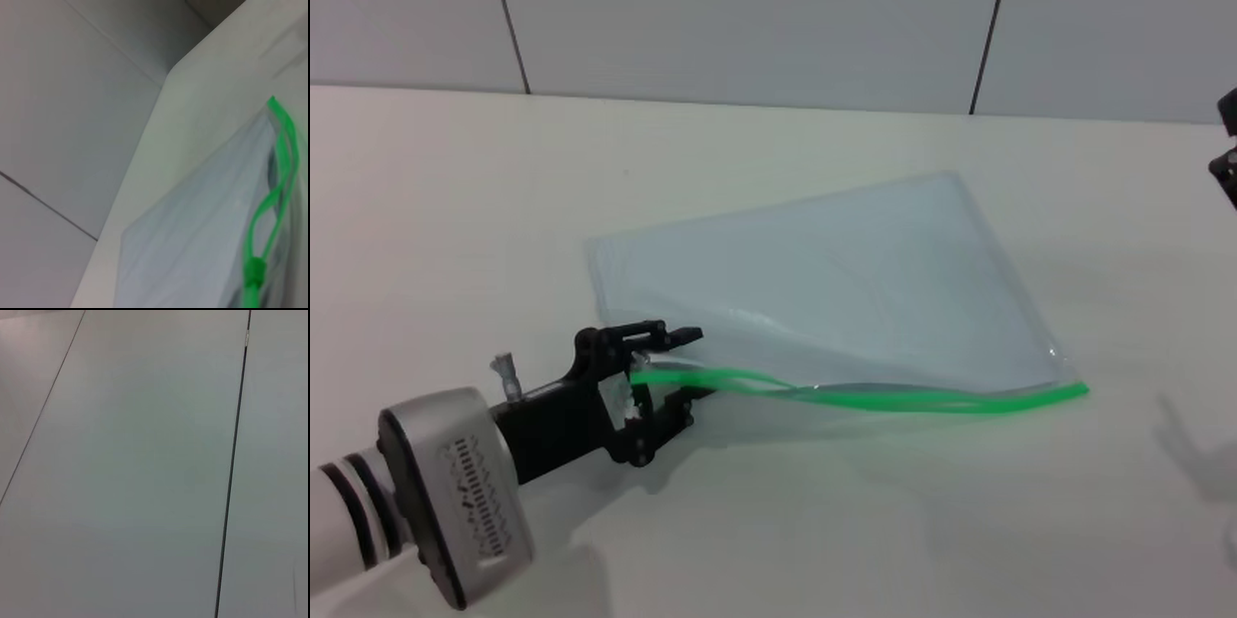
- Which is at less depth: the point at (176, 44) or the point at (110, 58)? Return JSON.
- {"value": "point at (110, 58)"}
- I want to know how far the point at (1, 135) is from the camera. In centimetres, please. No need to be exact. Return JSON.
- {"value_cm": 53}
- How far are the point at (176, 44) and the point at (110, 58) from each other (centimetres)? No need to be exact. Return JSON.
- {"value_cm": 23}
- How far is the point at (115, 150) from the point at (1, 135) (centimetres)? No need to be exact. Return JSON.
- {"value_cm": 20}
